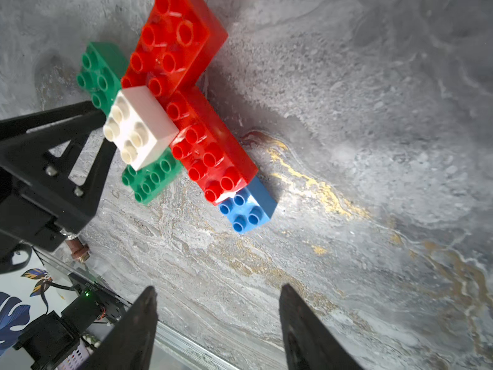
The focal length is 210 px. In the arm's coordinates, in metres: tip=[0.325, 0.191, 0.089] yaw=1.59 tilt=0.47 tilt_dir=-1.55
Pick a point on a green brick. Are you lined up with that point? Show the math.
Green brick: at (105, 63)
Where the gripper would land: (258, 226)
Error right in the image ≈ -0.118 m
Error up in the image ≈ 0.089 m
Image right, in the arm's axes = (cos(yaw), sin(yaw)) = (cos(1.59), sin(1.59)) = (-0.019, 1.000)
Image up, in the arm's axes = (-sin(yaw), cos(yaw)) = (-1.000, -0.019)
Move = error right * image right + error up * image up = -0.118 * (-0.019, 1.000) + 0.089 * (-1.000, -0.019) = (-0.087, -0.120) m
Target = tip + move = (0.325, 0.191) + (-0.087, -0.120) = (0.238, 0.071) m
Length of the move = sqrt((-0.087)^2 + (-0.120)^2) = 0.148 m
Lined up (within 0.02 m)? 0.148 >= 0.02, so no
